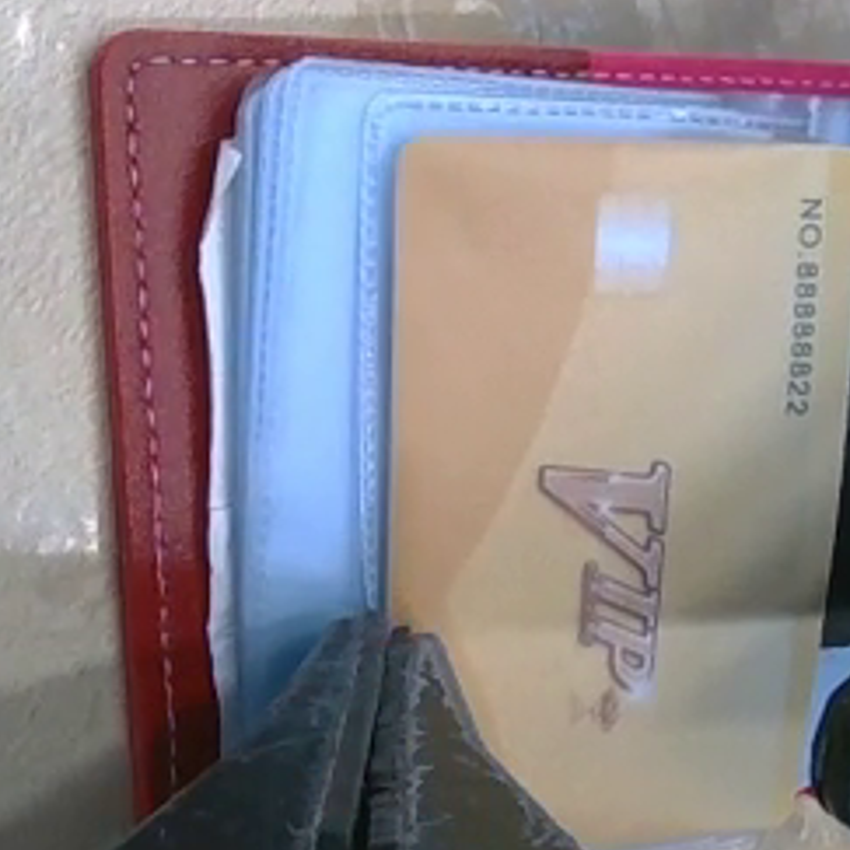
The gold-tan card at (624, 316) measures 5 cm across.
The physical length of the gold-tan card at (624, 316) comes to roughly 8 cm.
